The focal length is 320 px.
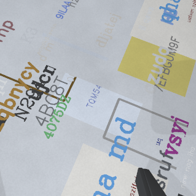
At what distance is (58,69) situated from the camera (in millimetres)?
189

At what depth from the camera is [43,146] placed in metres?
0.165

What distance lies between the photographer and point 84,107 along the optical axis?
0.180m

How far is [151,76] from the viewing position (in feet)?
0.647

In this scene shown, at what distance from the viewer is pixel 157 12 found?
22.2 cm

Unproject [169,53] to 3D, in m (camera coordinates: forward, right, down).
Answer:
(0.207, 0.044, -0.028)

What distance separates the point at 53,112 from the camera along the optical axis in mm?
175

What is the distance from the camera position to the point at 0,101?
0.567ft

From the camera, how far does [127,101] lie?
18.7 centimetres

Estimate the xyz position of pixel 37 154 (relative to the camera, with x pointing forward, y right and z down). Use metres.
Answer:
(0.163, -0.032, 0.029)

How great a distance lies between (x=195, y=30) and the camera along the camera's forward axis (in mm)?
220
